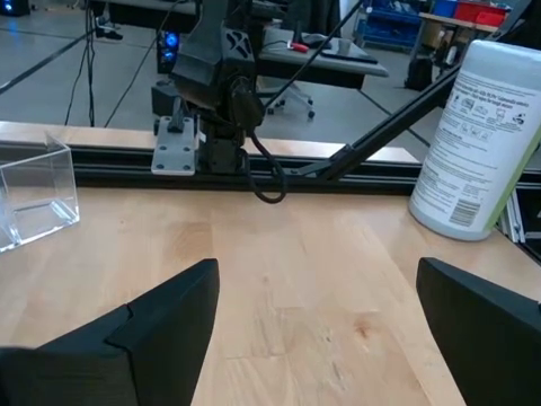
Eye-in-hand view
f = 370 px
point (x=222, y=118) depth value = 412 mm
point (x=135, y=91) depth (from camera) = 3279 mm
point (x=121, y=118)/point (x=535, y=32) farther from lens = point (x=121, y=118)
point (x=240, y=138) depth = 437 mm
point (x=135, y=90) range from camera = 3307 mm
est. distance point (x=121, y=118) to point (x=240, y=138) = 2613 mm
